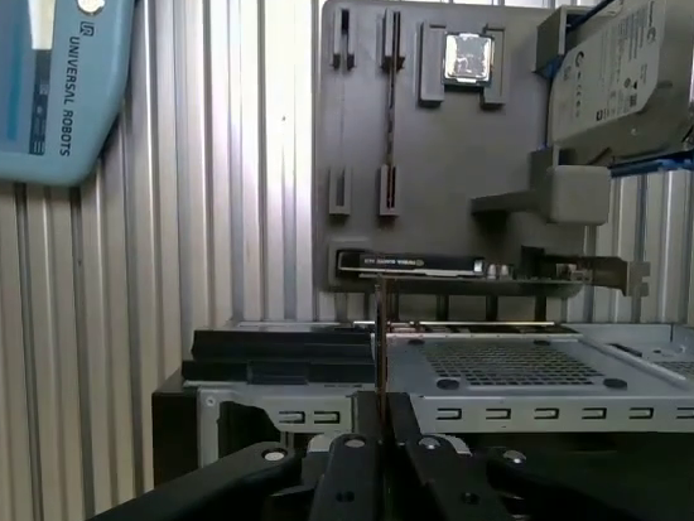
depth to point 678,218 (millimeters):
392
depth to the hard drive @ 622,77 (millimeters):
282
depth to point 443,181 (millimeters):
372
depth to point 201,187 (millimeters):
372
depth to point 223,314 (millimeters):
379
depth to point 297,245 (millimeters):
378
